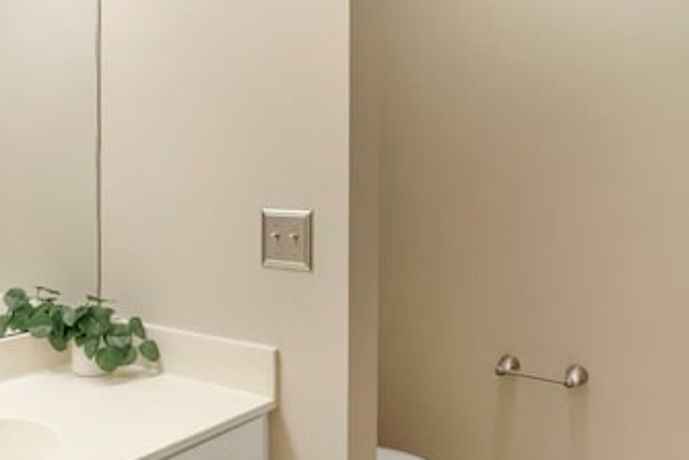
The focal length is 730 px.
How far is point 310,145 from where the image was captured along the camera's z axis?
144cm

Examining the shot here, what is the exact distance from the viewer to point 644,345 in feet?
7.05

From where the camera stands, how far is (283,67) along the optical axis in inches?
57.5

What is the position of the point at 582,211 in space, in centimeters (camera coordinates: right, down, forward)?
(65, -6, 219)

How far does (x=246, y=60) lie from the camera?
4.93 ft

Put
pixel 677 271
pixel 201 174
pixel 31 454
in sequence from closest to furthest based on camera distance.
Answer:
pixel 31 454 < pixel 201 174 < pixel 677 271

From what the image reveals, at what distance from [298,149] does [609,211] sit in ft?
3.51

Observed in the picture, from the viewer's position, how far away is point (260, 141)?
59.1 inches

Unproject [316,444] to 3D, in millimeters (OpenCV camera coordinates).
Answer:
(-62, 419, 1494)

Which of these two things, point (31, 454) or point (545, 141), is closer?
point (31, 454)

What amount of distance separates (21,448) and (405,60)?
166 cm

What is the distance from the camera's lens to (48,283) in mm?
1752

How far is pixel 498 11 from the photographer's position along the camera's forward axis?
226 cm

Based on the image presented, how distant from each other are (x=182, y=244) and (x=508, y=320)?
1115 millimetres

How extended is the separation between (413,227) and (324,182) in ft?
3.46

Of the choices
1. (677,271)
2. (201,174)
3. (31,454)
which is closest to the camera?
(31,454)

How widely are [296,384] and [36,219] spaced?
0.76 m

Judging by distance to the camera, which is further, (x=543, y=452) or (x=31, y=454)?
(x=543, y=452)

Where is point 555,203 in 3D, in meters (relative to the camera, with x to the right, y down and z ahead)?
(0.59, -0.08, 2.22)

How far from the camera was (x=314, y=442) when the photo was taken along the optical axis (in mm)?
1496

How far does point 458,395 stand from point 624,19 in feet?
3.96

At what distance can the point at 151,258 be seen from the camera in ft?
5.52
